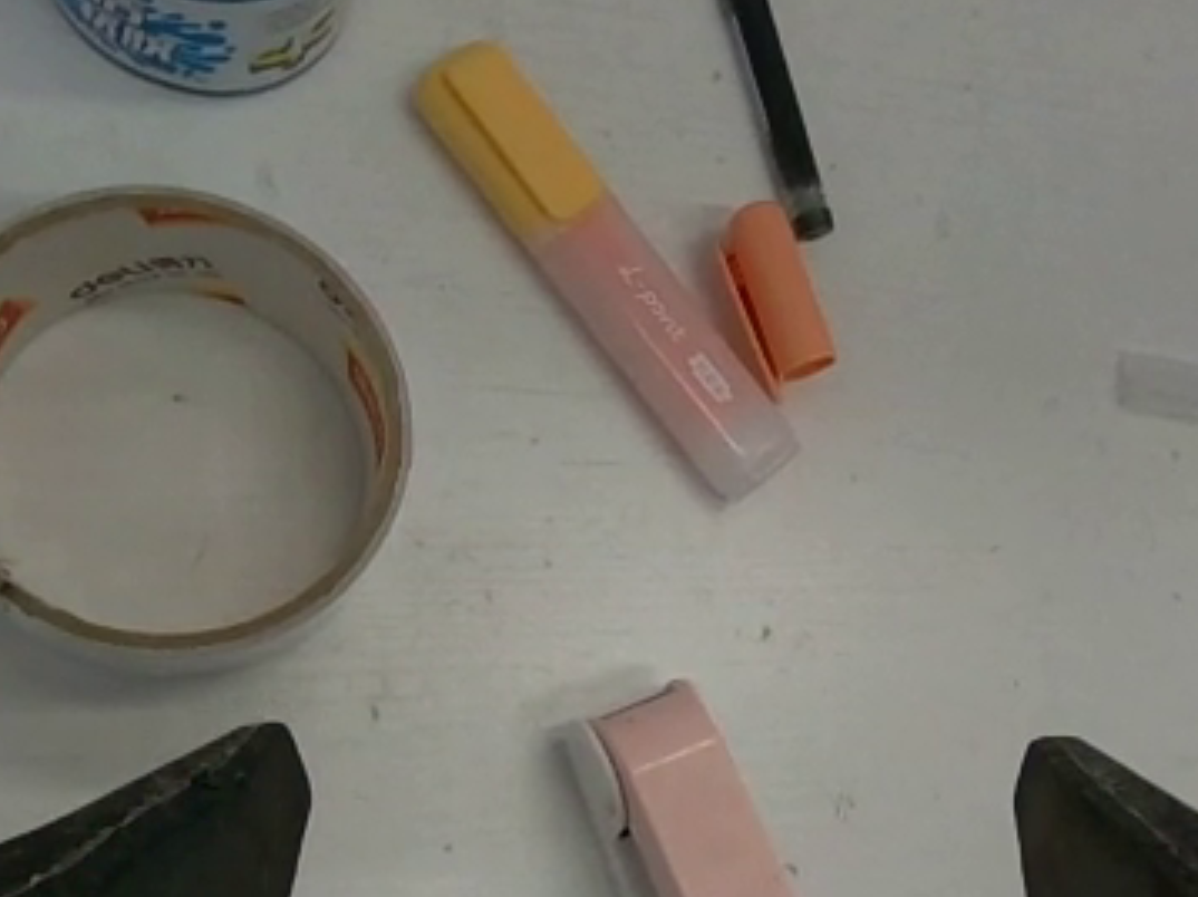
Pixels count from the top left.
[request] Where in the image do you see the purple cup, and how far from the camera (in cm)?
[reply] No purple cup in view.
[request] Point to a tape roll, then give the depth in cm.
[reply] (162,416), 27.0 cm
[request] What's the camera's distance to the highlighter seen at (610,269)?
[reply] 29.2 cm.
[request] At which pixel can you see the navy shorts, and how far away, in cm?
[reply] Not found.
